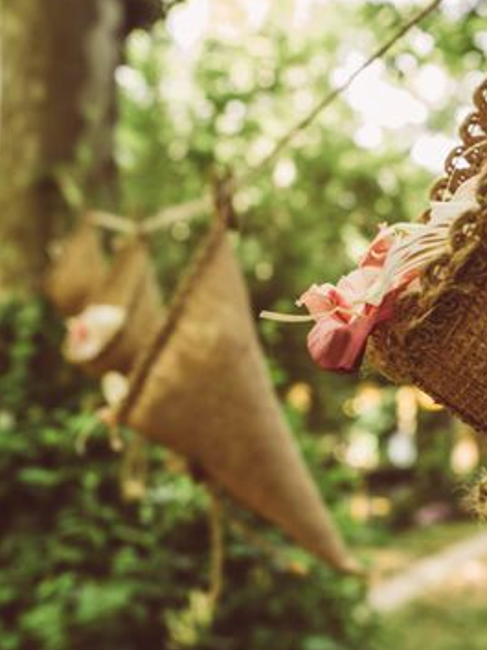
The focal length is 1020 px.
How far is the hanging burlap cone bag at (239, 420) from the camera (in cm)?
66.4
